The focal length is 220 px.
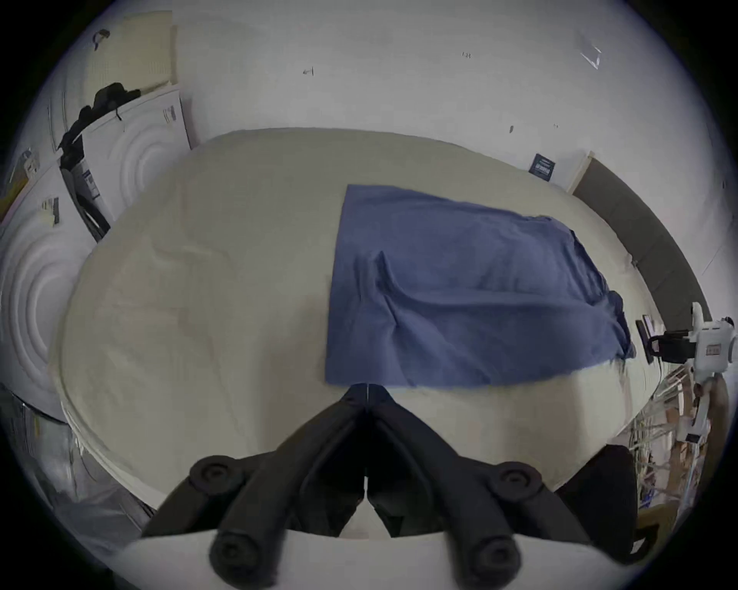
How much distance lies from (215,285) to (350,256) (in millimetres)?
188

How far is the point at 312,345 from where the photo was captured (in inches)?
8.63

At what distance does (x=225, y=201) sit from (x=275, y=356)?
13.28 inches

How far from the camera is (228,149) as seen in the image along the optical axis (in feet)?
1.764

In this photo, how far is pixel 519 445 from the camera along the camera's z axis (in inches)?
6.71

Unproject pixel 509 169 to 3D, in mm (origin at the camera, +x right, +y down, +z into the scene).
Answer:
(643, -581, 759)

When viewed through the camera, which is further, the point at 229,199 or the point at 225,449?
the point at 229,199

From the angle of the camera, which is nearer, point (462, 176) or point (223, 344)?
point (223, 344)

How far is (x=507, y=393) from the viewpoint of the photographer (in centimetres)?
20.6

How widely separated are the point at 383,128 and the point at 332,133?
259mm

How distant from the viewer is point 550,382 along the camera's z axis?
0.704 ft

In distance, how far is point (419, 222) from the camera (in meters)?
0.349

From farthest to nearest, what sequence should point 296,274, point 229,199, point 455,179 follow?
point 455,179
point 229,199
point 296,274

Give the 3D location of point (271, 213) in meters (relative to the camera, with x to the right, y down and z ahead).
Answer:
(-0.164, -0.138, 0.326)

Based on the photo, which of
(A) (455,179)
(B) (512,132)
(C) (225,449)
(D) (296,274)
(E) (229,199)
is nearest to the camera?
(C) (225,449)

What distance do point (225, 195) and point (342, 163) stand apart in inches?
11.23

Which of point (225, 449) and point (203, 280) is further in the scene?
point (203, 280)

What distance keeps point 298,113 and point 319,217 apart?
83.4cm

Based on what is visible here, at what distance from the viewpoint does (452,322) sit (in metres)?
0.248

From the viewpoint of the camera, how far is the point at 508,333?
0.816 ft

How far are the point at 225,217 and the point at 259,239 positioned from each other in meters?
0.112

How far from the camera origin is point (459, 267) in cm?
30.1

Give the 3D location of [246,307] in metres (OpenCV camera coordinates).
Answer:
(-0.145, 0.014, 0.231)
